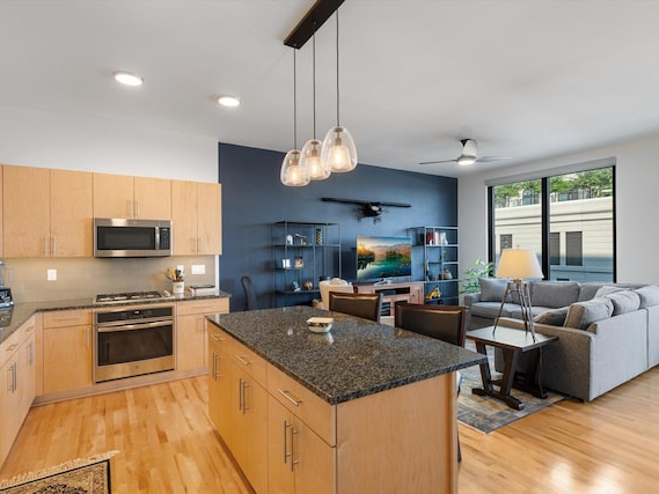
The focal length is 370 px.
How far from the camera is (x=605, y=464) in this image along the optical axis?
2.34 metres

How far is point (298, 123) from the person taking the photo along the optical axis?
405cm

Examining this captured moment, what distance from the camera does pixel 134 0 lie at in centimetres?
200

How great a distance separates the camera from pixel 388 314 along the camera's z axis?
5680mm

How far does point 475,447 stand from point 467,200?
17.6 feet

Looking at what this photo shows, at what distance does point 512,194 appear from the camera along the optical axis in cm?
652

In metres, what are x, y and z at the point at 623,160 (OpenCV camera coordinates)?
(3.98, -1.17, 4.98)

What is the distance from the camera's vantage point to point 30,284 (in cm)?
353

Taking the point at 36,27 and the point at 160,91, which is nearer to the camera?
the point at 36,27

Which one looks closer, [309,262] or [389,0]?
[389,0]

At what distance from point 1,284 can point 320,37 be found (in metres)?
3.56

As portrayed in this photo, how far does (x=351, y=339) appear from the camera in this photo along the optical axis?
2022 millimetres

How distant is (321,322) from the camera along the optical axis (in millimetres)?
2150

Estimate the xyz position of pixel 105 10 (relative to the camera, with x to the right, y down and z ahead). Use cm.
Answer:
(-128, -135, 208)

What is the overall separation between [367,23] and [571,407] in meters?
3.41

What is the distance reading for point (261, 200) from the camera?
4988 mm

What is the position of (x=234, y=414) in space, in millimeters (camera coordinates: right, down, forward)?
(-575, 1017, 2214)

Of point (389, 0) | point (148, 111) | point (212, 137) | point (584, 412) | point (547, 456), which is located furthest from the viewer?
point (212, 137)

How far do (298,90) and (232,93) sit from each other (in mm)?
589

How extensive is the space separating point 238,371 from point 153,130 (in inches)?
126

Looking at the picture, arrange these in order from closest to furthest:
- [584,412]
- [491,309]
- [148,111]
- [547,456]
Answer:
1. [547,456]
2. [584,412]
3. [148,111]
4. [491,309]

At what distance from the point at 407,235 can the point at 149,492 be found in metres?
5.33
